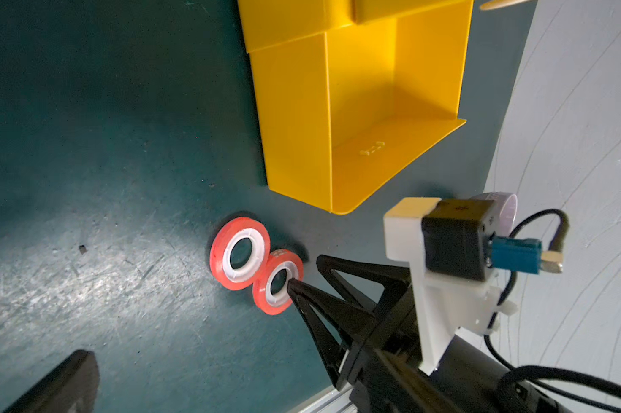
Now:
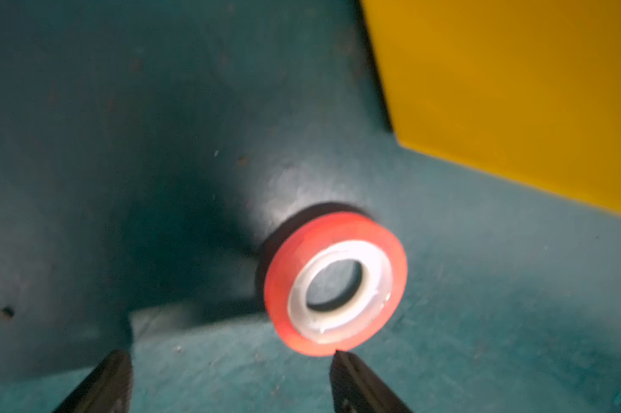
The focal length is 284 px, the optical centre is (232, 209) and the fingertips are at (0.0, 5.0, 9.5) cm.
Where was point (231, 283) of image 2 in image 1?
[200, 248]
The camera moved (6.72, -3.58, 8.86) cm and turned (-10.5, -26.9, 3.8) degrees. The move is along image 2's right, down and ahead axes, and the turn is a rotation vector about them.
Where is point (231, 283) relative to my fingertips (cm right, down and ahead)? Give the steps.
Same point in image 1: (200, 248)
Lens distortion: small
Without the rotation = (200, 248) rotated by (10.5, 26.9, -3.8) degrees = (339, 193)
Disparity in x = 339 - 231 = 108 px
Pixels from centre = 339 - 232 = 107 px
Depth = (focal length * move right - pixels from centre * move ahead) / disparity = (284 * 6.72 - 107 * 8.86) / 108 = (1908.48 - 948.02) / 108 = 960.46 / 108 = 8.9 cm
Right of the camera = (x - centre x) * depth / focal length = (231 - 232) * 8.9 / 284 = 0.0 cm
Down from the camera = (y - centre y) * depth / focal length = (283 - 209) * 8.9 / 284 = 2.3 cm
Offset = (right, down, depth) - fingertips = (0.0, 2.3, 8.9) - (0.0, 5.0, 9.5) = (0.0, -2.7, -0.6) cm
Would closing now pinch that exact spot? no
